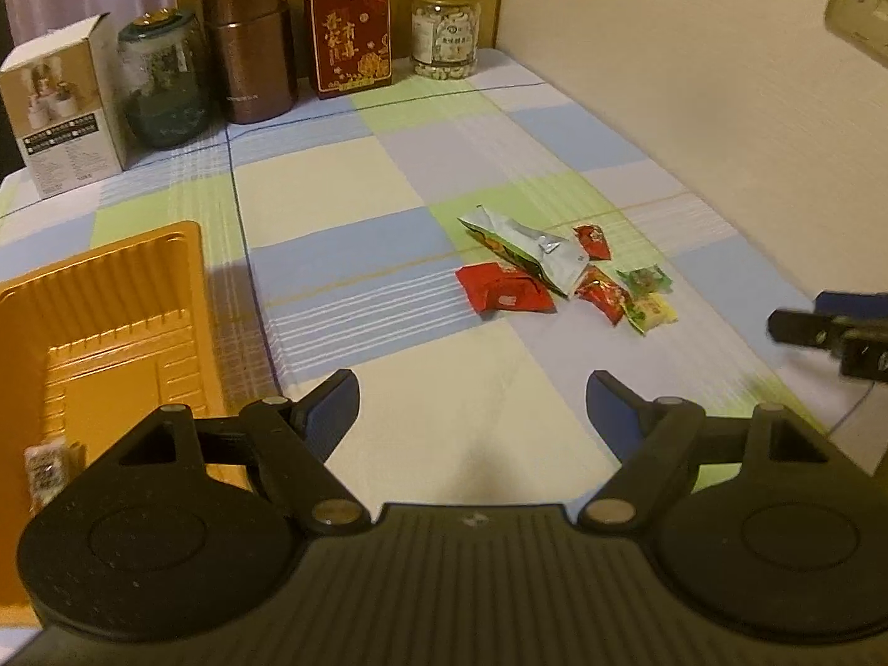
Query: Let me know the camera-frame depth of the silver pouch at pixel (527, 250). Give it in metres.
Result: 0.377 m.
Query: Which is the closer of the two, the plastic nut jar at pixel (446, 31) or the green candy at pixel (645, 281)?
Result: The green candy.
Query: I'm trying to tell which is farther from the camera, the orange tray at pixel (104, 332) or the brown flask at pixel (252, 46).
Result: The brown flask.
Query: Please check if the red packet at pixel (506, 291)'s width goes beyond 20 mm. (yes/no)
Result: Yes.
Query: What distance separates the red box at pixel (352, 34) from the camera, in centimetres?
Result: 54.0 cm.
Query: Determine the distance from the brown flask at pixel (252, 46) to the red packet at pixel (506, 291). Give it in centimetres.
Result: 42.7 cm.
